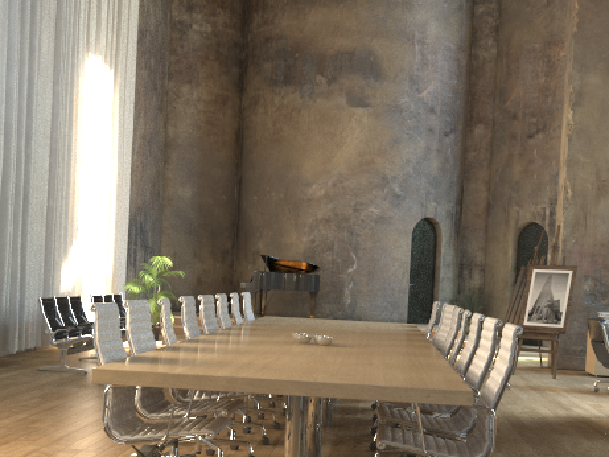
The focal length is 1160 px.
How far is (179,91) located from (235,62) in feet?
5.81

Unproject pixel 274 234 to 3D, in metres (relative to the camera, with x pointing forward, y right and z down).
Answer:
(25.01, -0.66, 0.14)

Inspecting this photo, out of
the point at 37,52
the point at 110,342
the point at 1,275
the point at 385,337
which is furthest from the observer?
the point at 37,52

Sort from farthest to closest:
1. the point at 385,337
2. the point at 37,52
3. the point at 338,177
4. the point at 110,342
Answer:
1. the point at 338,177
2. the point at 37,52
3. the point at 385,337
4. the point at 110,342

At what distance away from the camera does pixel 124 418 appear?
17.9 ft

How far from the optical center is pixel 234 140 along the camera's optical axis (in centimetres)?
2627

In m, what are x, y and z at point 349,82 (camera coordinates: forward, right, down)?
(24.58, 0.92, -3.01)

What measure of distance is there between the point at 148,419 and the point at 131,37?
50.2ft

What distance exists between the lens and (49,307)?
13.3 metres

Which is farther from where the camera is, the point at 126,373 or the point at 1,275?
the point at 1,275

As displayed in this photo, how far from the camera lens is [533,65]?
990 inches

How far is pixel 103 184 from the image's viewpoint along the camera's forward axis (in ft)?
61.8

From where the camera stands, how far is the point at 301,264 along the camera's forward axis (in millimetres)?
23269

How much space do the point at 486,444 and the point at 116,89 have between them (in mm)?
15211

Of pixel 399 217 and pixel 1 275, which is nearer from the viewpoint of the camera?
pixel 1 275

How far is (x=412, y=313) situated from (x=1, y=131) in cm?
1316

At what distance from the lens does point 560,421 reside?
416 inches

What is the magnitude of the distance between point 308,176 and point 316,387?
19.9 metres

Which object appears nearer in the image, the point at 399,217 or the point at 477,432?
the point at 477,432

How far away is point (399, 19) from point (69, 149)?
1020cm

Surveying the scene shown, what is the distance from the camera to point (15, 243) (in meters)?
14.3

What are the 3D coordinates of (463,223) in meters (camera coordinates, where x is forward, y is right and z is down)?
(26.25, 3.52, -0.08)

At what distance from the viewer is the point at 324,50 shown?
81.1 feet
